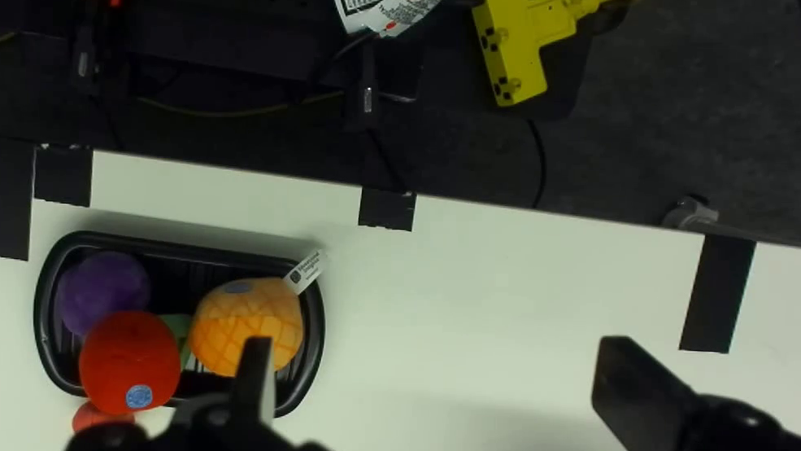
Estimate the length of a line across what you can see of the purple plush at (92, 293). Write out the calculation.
True size ≈ 8.1 cm
Edge pixels: (57, 310), (144, 269)
Size in the image = √((144 − 57)² + (310 − 269)²) = 96 px
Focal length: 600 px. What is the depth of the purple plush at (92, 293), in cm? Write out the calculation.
Distance = focal length × true size ÷ size in the image = 600 × 8.1 ÷ 96 = 50.6 cm
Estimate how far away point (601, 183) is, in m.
1.34
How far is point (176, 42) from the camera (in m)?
0.50
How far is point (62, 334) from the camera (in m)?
0.54
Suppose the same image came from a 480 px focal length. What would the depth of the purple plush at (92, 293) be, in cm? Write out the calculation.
Distance = focal length × true size ÷ size in the image = 480 × 8.1 ÷ 96 = 40.5 cm
